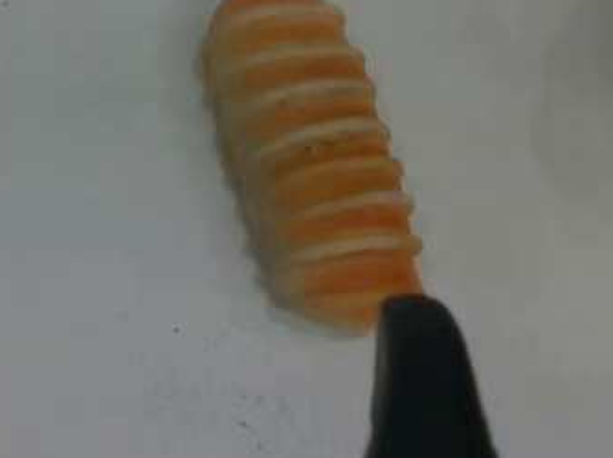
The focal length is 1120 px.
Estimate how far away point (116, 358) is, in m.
0.376
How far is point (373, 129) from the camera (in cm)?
39.1
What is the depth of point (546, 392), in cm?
39.4
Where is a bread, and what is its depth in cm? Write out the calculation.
Location: (303, 134)
Endpoints: (233, 180), (387, 131)
Size in the image = √((387 - 233)² + (180 - 131)²) = 162 px
Actual size ≈ 5.7 cm
Distance from the camera = focal length × actual size / size in the image = 1120 × 5.7 / 162 = 39.4 cm
